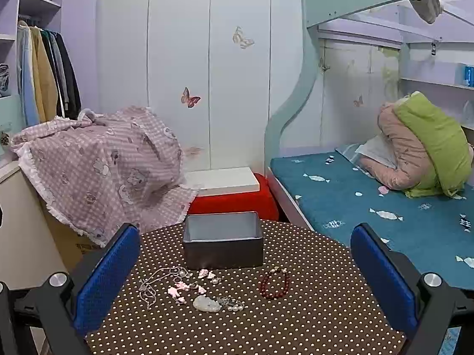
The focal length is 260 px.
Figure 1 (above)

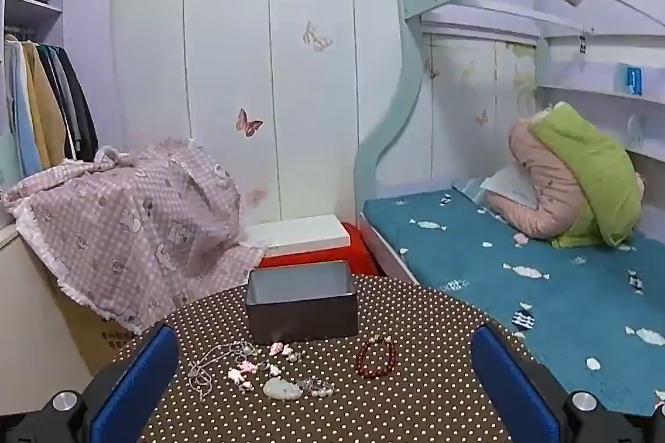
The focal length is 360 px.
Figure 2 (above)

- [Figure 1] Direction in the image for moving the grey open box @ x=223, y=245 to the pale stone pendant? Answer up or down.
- down
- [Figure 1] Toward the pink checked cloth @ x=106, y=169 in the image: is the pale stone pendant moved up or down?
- up
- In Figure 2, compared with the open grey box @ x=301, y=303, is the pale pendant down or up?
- down
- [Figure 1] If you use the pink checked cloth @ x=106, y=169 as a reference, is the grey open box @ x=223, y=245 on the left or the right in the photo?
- right
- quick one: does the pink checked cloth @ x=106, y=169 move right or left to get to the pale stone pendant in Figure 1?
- right
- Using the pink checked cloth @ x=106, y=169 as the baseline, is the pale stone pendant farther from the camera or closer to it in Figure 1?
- closer
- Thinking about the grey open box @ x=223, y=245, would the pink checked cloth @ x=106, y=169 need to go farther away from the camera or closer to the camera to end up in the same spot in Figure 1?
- closer
